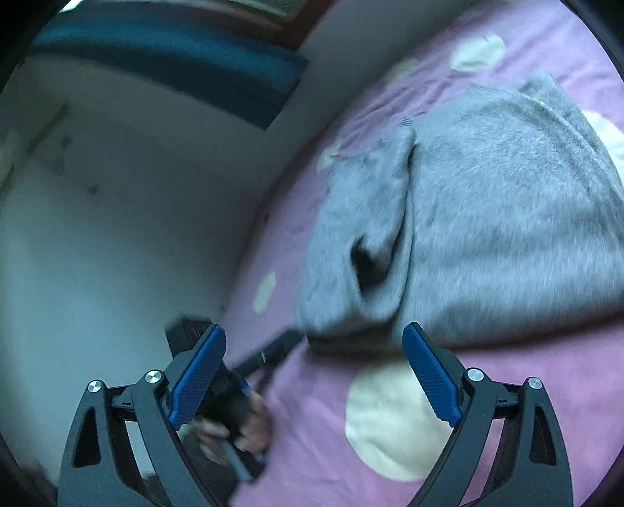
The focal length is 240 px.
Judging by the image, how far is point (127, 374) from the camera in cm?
65.4

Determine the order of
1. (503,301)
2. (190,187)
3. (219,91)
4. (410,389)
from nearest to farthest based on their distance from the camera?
(503,301) → (410,389) → (219,91) → (190,187)

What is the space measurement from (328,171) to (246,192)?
0.790 meters

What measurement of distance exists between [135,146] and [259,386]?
4.127 feet

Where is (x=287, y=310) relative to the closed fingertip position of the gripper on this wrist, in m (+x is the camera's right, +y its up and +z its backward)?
(-0.040, -0.040, -0.220)

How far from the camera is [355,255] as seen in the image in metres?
0.179

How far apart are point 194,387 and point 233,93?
2.355 feet

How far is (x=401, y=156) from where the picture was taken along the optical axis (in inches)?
8.41

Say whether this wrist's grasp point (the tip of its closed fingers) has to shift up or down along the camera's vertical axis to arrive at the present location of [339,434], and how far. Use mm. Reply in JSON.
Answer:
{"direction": "down", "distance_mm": 105}

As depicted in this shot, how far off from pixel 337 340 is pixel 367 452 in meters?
0.104

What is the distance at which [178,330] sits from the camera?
0.207 metres

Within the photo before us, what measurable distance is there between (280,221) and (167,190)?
2.403 ft

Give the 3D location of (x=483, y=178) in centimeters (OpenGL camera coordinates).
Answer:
(13.0, 6.2, -14.1)

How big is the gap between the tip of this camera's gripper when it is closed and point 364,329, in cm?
6.6

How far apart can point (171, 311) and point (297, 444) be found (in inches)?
33.56

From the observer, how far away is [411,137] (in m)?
0.234

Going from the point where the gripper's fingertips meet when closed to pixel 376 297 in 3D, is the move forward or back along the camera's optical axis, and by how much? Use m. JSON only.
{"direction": "forward", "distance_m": 0.042}

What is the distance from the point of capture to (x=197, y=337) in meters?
0.212

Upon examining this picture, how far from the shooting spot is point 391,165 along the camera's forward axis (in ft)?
0.709

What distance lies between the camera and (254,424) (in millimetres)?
202

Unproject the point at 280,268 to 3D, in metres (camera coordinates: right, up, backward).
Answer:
(-0.065, -0.018, -0.462)

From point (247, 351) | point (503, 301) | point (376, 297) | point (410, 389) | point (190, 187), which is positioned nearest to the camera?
point (503, 301)

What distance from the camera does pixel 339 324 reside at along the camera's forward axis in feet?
0.577

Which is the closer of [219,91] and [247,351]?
[247,351]

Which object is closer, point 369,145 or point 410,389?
point 410,389

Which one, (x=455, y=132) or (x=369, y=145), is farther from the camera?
(x=369, y=145)

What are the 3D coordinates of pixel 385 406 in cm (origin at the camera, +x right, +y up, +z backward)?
(4.9, -10.2, -13.7)
